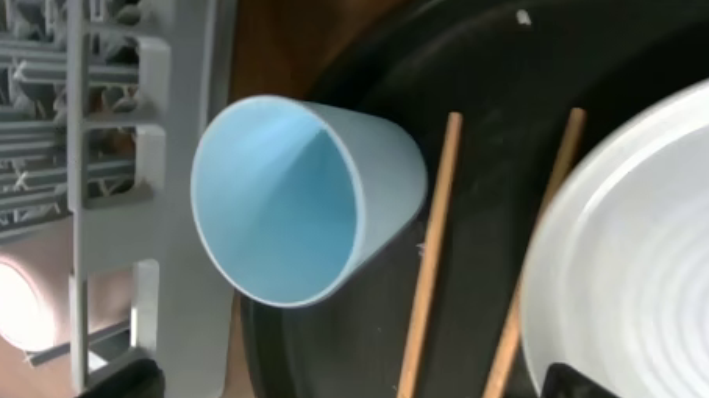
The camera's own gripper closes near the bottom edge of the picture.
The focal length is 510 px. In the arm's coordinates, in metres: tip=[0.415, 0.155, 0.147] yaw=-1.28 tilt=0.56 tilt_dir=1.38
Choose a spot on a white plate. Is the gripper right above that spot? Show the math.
White plate: at (687, 278)
Where the gripper would land: (516, 229)
Offset right in the picture: about 0.066 m
Offset up in the picture: about -0.011 m
Picture right, in the arm's axes = (cos(yaw), sin(yaw)) = (cos(-1.28), sin(-1.28)) = (0.287, -0.958)
Picture up, in the arm's axes = (-sin(yaw), cos(yaw)) = (0.958, 0.287)
Move = offset right * picture right + offset up * picture up = 0.066 * (0.287, -0.958) + (-0.011) * (0.958, 0.287) = (0.008, -0.066) m
New position = tip + move = (0.415, 0.155) + (0.008, -0.066) = (0.423, 0.089) m
Length of the move = sqrt(0.008^2 + (-0.066)^2) = 0.066 m
Lined up (within 0.02 m)? 0.066 >= 0.02, so no
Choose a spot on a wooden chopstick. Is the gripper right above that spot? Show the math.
Wooden chopstick: at (494, 395)
Where the gripper would land: (516, 229)
Offset right in the picture: about -0.004 m
Offset up in the picture: about -0.081 m
Picture right, in the arm's axes = (cos(yaw), sin(yaw)) = (cos(-1.28), sin(-1.28)) = (0.287, -0.958)
Picture up, in the arm's axes = (-sin(yaw), cos(yaw)) = (0.958, 0.287)
Move = offset right * picture right + offset up * picture up = -0.004 * (0.287, -0.958) + (-0.081) * (0.958, 0.287) = (-0.079, -0.019) m
New position = tip + move = (0.415, 0.155) + (-0.079, -0.019) = (0.336, 0.136) m
Length of the move = sqrt((-0.079)^2 + (-0.019)^2) = 0.081 m
Lined up (within 0.02 m)? 0.081 >= 0.02, so no
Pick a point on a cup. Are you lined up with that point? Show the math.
Cup: at (309, 169)
Where the gripper would land: (516, 229)
Offset right in the picture: about -0.089 m
Offset up in the picture: about 0.024 m
Picture right, in the arm's axes = (cos(yaw), sin(yaw)) = (cos(-1.28), sin(-1.28)) = (0.287, -0.958)
Picture up, in the arm's axes = (-sin(yaw), cos(yaw)) = (0.958, 0.287)
Move = offset right * picture right + offset up * picture up = -0.089 * (0.287, -0.958) + 0.024 * (0.958, 0.287) = (-0.003, 0.092) m
New position = tip + move = (0.415, 0.155) + (-0.003, 0.092) = (0.412, 0.247) m
Length of the move = sqrt((-0.003)^2 + 0.092^2) = 0.092 m
Lined up (within 0.02 m)? 0.092 >= 0.02, so no
